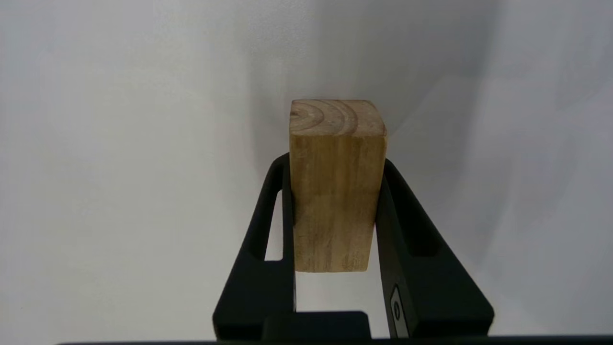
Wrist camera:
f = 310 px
In the real world, how wide is the block near [335, 187]?
1.2 inches
From end to end, how long is the block near [335, 187]?
2.7 inches
camera to the block near [335, 187] distance pls
4.1 inches
